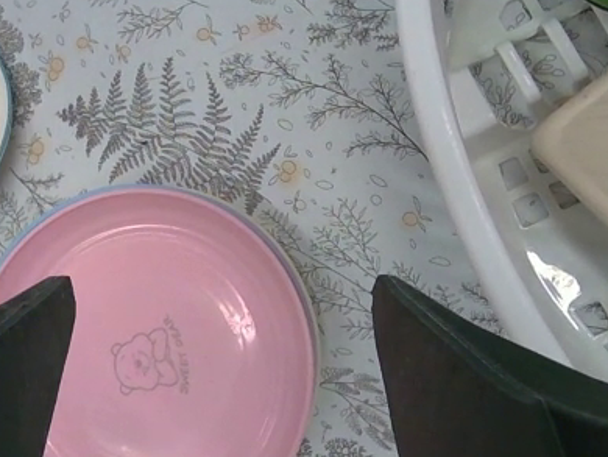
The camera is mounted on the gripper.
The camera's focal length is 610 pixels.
The depth of the pink plate at (155, 376) is 349 mm.
The spot at pixel (343, 456) is at a depth of 363 mm.
From where the picture was taken, the spot at pixel (192, 300) is about 352 mm away.
distance from the spot at pixel (198, 214) to the pink plate at (155, 376) is roughly 97 mm
Depth-wise, of the spot at pixel (67, 19) and the spot at pixel (198, 214), the nearer is the spot at pixel (198, 214).
The direct distance between the spot at pixel (67, 19) and the spot at pixel (67, 30) works out to 8 mm.
